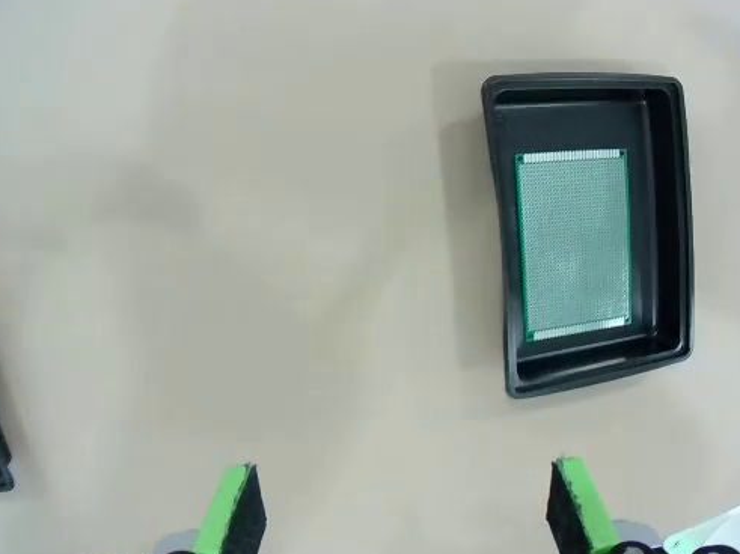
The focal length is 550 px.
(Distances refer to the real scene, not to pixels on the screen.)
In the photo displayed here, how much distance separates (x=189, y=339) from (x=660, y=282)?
314 millimetres

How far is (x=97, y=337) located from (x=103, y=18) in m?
0.199

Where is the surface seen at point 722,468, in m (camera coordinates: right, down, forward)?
(0.309, 0.167, 0.385)

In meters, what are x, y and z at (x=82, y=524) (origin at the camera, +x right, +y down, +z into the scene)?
(-0.218, 0.180, 0.336)

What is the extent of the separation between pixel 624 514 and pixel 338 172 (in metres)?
0.346

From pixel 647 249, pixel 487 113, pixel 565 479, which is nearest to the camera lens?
pixel 565 479

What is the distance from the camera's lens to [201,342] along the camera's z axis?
322 mm

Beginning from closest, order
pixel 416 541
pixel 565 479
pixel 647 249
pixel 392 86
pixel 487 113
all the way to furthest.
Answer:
pixel 565 479 < pixel 487 113 < pixel 392 86 < pixel 647 249 < pixel 416 541

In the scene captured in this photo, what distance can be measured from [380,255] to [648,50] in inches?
9.13

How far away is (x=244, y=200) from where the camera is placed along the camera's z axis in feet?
1.018

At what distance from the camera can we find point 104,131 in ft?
0.963

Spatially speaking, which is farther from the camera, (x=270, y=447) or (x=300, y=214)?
(x=270, y=447)

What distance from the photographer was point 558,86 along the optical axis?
0.289 metres

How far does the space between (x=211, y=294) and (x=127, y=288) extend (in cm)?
5.4

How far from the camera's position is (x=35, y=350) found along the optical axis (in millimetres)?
311

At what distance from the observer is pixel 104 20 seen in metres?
0.281

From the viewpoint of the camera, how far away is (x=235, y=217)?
311 mm

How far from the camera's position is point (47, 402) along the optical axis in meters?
0.318

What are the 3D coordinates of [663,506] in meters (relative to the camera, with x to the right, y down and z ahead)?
(0.248, 0.194, 0.384)

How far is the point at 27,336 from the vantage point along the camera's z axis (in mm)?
309

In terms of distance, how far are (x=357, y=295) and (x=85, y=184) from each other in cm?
18.3

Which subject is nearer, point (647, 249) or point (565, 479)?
point (565, 479)

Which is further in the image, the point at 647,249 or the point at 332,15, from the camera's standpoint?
the point at 647,249
